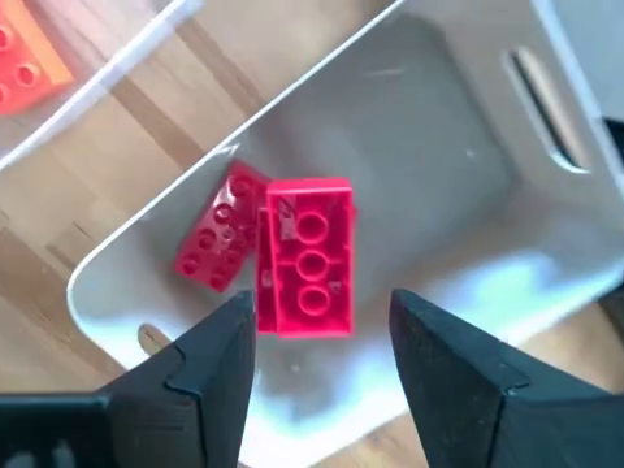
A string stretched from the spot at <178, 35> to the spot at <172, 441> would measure 194 millimetres.
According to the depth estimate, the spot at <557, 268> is 195 millimetres from the camera.
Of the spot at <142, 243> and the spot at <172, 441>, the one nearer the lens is the spot at <172, 441>.
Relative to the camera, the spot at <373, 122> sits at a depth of 217 millimetres.
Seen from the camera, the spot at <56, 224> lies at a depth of 223 millimetres.
